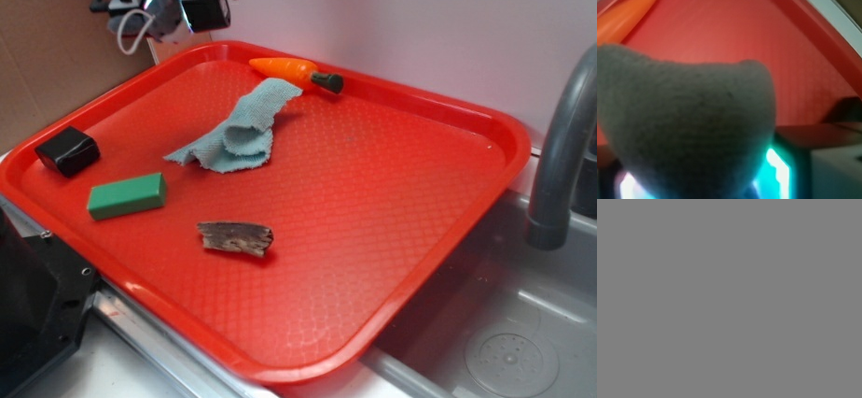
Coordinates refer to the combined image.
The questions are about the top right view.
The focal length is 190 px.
Q: Depth reading at the spot at (843, 47)? In cm, please.
A: 18.8
Q: How far is the spot at (715, 22) from me, looking through this camera? In cm, please.
A: 18.6
Q: depth from camera for the spot at (658, 11)
In cm, please.
A: 17.6
Q: Say the depth of the spot at (801, 112). In cm, please.
A: 19.8
